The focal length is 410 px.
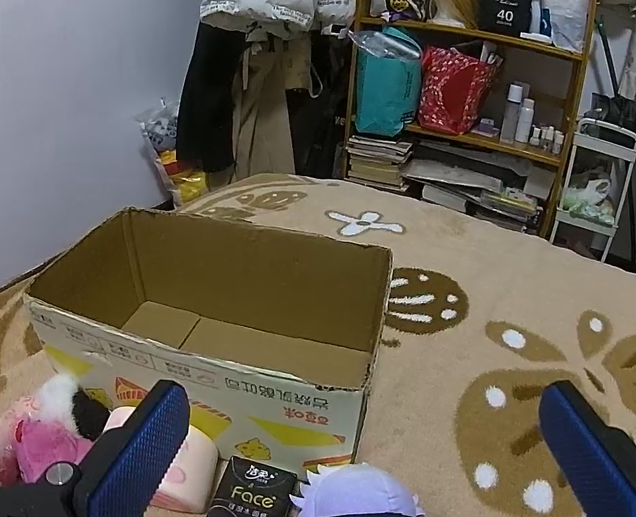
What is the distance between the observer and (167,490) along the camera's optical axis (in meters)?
0.20

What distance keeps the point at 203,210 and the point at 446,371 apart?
1.471 ft

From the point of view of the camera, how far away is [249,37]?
107.4 cm

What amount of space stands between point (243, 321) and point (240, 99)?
99.0cm

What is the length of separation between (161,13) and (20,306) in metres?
1.15

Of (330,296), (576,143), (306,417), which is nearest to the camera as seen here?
(306,417)

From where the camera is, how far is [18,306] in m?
0.40

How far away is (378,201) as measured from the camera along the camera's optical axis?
668 millimetres

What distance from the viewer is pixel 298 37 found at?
3.847ft

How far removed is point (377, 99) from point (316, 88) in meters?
0.26

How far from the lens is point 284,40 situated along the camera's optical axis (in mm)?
1156

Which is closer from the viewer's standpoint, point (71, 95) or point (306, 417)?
point (306, 417)

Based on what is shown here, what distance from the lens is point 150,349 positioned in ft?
0.71

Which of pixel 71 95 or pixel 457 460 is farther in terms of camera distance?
pixel 71 95

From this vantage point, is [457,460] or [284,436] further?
[457,460]

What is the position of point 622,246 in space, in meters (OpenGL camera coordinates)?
(1.091, 0.048, -1.202)

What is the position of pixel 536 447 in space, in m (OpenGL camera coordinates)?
(0.169, -0.150, -0.269)

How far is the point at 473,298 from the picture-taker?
1.438 ft

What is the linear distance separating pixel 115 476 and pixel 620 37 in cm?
153.8

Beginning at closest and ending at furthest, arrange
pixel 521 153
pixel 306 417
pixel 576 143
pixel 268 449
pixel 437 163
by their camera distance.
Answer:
1. pixel 306 417
2. pixel 268 449
3. pixel 576 143
4. pixel 521 153
5. pixel 437 163

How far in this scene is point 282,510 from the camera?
220 millimetres

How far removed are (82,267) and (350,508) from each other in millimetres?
267

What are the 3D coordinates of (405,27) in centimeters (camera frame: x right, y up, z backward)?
(24.2, 68.6, -107.5)
